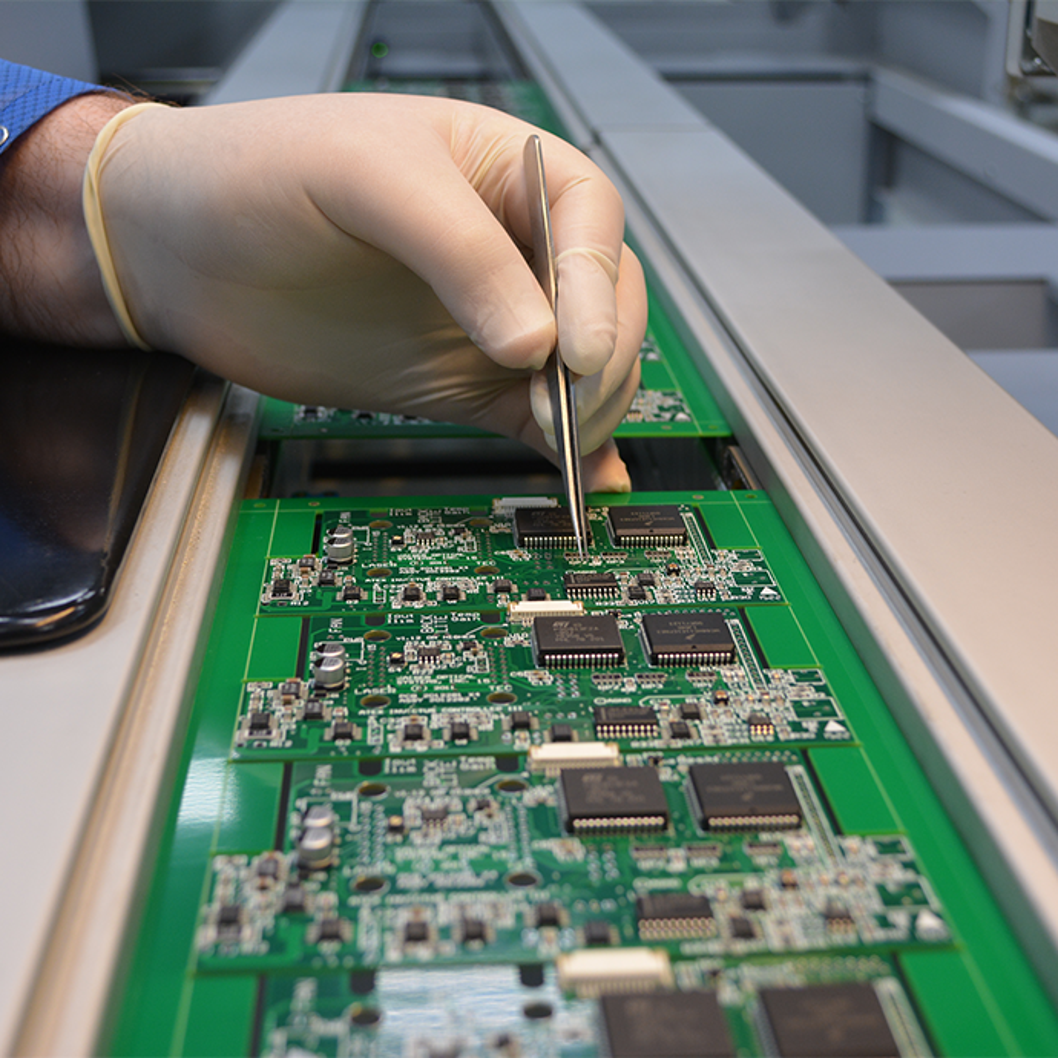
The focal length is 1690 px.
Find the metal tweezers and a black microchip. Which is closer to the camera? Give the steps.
Metal tweezers: at (555, 359), depth ≈ 40.7 cm
Black microchip: at (744, 796), depth ≈ 33.4 cm
Comparison: 33.4 < 40.7
Closer: black microchip
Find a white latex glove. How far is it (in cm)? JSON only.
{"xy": [371, 259], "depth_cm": 43.2}
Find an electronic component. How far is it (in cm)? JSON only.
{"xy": [614, 971], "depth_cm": 30.4}
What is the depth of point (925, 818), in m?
0.334
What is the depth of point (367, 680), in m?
0.369
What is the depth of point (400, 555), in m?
0.415
